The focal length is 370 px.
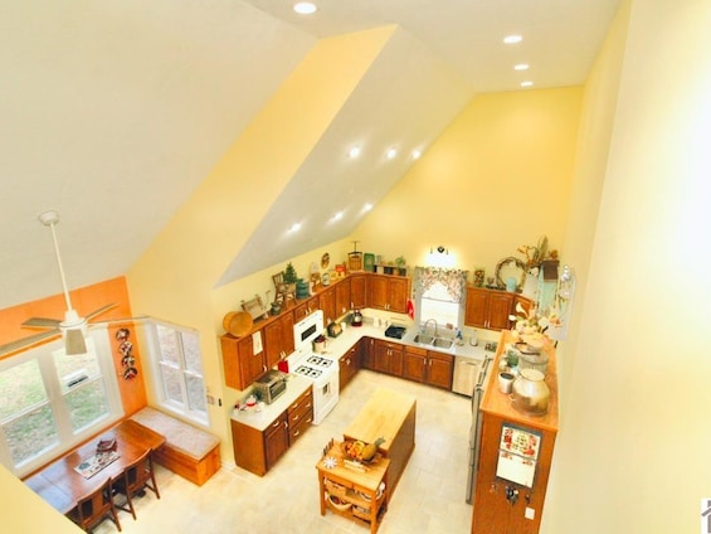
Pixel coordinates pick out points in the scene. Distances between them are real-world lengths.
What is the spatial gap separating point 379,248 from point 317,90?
477 cm

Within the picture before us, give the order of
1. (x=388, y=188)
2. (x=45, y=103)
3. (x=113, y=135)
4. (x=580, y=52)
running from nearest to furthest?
(x=45, y=103) → (x=113, y=135) → (x=580, y=52) → (x=388, y=188)

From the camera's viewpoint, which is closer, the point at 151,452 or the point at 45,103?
the point at 45,103

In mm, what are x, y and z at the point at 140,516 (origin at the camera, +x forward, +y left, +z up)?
(4616, 2783, -3223)

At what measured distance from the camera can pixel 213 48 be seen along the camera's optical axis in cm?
267

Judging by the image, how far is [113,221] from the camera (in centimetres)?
398

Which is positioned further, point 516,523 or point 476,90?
point 476,90

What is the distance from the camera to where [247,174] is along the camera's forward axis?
3913 mm

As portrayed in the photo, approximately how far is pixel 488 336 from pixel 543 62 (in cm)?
474

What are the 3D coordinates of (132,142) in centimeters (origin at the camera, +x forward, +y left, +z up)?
(310, 193, 107)

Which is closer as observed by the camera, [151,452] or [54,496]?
[54,496]

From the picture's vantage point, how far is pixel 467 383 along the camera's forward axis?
6896 millimetres

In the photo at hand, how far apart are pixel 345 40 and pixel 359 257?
513 cm

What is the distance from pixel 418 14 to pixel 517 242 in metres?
4.77

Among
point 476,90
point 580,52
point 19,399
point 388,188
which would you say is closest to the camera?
point 580,52

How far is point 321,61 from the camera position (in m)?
3.22

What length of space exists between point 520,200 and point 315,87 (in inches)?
173

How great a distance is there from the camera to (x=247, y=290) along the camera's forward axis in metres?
5.26

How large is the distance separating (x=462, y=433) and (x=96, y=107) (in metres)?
6.47

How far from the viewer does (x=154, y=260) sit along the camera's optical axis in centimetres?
505

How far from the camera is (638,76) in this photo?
1808mm

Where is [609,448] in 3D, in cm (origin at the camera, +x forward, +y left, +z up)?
(170, -115, -83)

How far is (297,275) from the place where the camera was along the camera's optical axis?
6.53 metres
